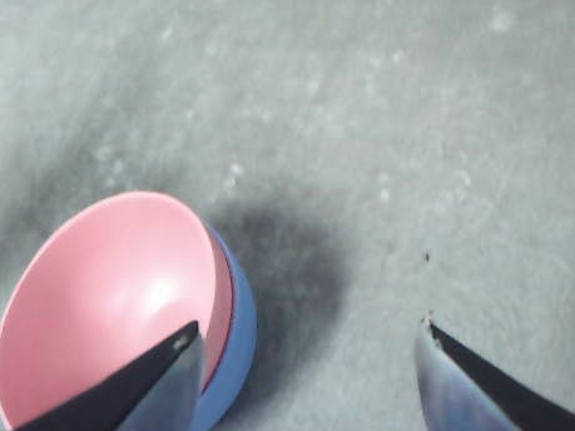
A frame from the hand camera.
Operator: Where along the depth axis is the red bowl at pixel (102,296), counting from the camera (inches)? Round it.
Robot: Looks like 14 in.
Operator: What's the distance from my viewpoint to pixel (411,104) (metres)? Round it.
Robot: I'd estimate 0.40 m.
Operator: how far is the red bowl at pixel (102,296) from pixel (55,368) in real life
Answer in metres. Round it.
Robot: Around 0.05 m.
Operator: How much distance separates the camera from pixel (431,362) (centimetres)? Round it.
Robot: Maybe 12 cm.
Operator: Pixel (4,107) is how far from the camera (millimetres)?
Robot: 622 mm from the camera.
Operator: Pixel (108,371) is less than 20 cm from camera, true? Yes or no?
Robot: No.
